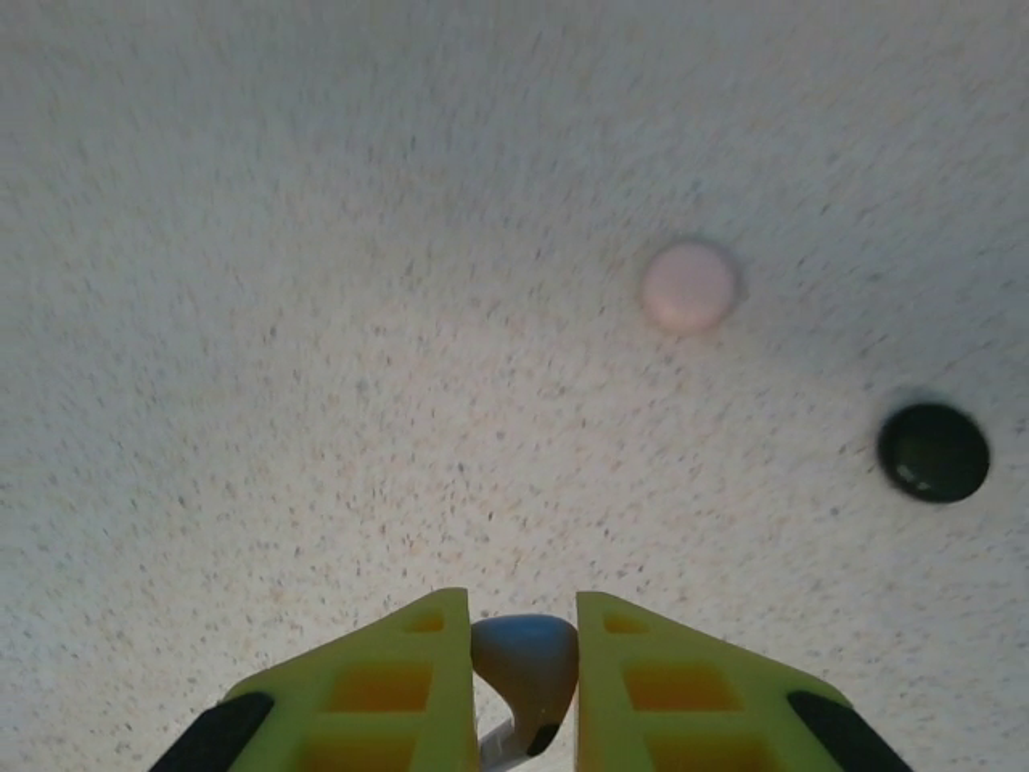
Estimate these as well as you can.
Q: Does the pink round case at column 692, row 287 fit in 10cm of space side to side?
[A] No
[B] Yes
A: B
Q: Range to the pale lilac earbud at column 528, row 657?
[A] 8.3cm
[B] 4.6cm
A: A
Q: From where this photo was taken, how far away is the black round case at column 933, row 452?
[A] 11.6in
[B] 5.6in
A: A
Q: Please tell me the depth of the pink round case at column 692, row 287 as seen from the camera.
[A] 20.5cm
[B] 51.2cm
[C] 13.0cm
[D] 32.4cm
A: D
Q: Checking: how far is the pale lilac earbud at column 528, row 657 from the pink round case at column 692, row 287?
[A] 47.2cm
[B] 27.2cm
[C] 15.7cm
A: B
